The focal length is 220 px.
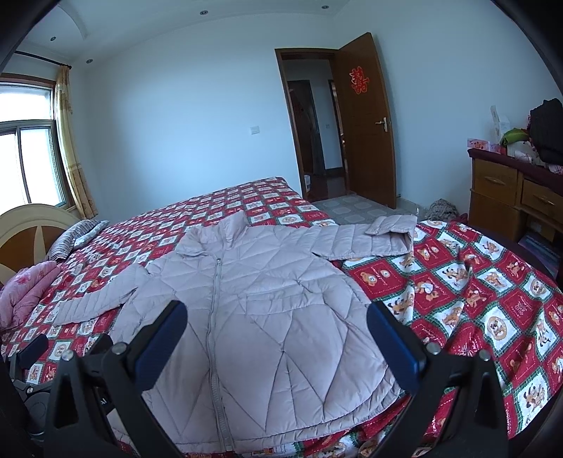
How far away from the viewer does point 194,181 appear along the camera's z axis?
2.339m

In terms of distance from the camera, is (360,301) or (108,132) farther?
(108,132)

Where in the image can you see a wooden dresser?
[510,197]

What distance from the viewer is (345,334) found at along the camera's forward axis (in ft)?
0.810

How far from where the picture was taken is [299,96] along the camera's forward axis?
3594 millimetres

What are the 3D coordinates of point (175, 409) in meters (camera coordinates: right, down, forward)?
(-0.136, 0.229, 0.203)

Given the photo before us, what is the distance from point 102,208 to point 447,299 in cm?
312.0

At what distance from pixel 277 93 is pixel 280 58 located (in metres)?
0.515

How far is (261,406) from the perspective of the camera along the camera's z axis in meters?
0.205

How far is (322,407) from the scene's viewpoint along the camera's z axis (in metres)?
0.183

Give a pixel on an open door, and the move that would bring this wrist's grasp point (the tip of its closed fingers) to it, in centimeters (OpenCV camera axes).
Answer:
(366, 123), offset (106.8, -141.0, 198.8)

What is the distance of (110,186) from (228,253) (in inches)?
99.49

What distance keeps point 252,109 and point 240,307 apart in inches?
96.45

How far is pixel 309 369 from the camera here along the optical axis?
0.747 feet

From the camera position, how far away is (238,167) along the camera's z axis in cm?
240.2

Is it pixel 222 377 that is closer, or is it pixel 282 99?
pixel 222 377

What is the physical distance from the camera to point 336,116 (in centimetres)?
387.0

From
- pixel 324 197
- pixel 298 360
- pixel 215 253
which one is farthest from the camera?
pixel 324 197

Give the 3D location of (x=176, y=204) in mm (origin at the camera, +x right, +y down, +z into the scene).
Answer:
(-761, -273, 1517)
